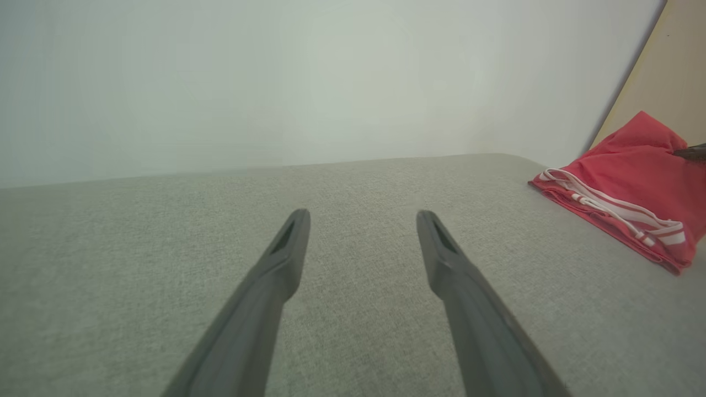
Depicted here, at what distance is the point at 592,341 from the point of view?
0.17 m

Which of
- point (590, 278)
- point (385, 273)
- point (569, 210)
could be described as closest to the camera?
point (385, 273)

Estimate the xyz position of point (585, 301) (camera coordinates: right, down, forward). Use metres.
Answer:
(0.177, 0.070, 0.196)

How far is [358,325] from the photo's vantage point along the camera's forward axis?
0.482 feet

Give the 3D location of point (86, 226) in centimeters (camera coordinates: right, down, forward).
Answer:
(-18.5, 1.2, 17.6)

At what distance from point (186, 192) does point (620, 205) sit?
1.579 feet

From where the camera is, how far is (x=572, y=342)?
0.16 m

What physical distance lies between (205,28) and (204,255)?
35.5 centimetres

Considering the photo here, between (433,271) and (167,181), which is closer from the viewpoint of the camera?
(433,271)

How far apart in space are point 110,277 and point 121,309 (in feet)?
0.09

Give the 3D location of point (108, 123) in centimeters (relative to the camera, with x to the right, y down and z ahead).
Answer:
(-34.0, -12.0, 35.4)

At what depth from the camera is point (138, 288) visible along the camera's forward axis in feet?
0.46

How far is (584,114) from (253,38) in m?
1.11

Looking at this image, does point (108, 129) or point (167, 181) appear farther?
point (108, 129)

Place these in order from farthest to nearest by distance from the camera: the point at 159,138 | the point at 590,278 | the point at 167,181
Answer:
1. the point at 159,138
2. the point at 167,181
3. the point at 590,278

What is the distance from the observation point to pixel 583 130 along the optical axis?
0.96m

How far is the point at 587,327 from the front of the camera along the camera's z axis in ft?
0.57

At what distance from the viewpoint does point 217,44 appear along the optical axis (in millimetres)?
372

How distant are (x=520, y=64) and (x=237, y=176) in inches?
29.97

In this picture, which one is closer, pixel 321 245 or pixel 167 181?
pixel 321 245

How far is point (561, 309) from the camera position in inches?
7.26

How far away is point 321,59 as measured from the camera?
45.2 centimetres

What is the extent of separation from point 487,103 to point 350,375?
0.76m
